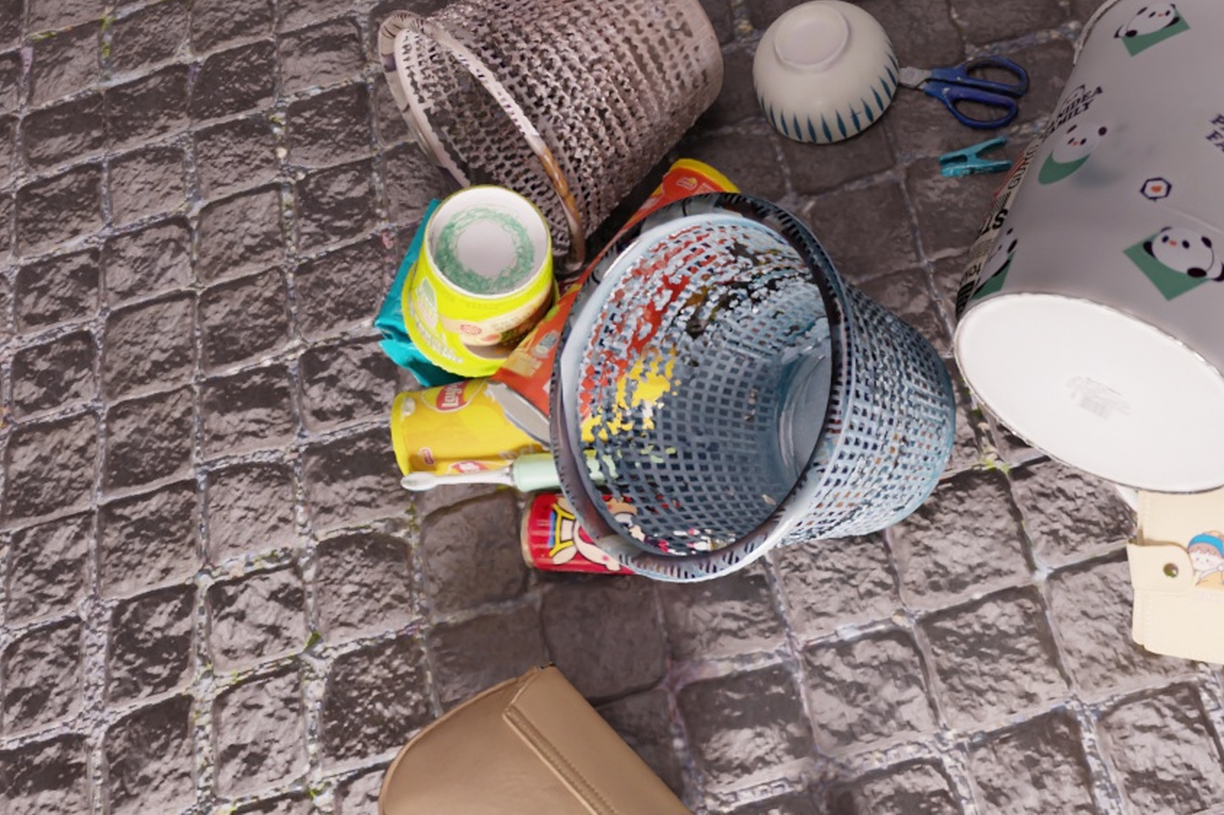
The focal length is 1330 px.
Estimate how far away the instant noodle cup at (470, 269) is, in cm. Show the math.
Opposite edges: (481, 185), (480, 376)
True span across the view ≈ 12.9 cm
Span in pixels = sqrt((481 - 480)^2 + (376 - 185)^2) = 191 px
Distance = focal length * true span / span in pixels = 1330 * 12.9 / 191 = 89.8 cm
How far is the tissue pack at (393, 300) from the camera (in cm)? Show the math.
Opposite edges: (429, 203), (452, 383)
True span across the view ≈ 13.7 cm
Span in pixels = sqrt((452 - 429)^2 + (383 - 203)^2) = 181 px
Distance = focal length * true span / span in pixels = 1330 * 13.7 / 181 = 100.7 cm
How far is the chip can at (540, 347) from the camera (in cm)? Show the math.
Opposite edges: (705, 163), (510, 423)
True span across the view ≈ 22.2 cm
Span in pixels = sqrt((705 - 510)^2 + (423 - 163)^2) = 325 px
Distance = focal length * true span / span in pixels = 1330 * 22.2 / 325 = 90.8 cm
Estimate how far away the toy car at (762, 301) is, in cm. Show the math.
Opposite edges: (696, 302), (824, 303)
True span across the view ≈ 9.5 cm
Span in pixels = sqrt((824 - 696)^2 + (303 - 302)^2) = 128 px
Distance = focal length * true span / span in pixels = 1330 * 9.5 / 128 = 98.7 cm
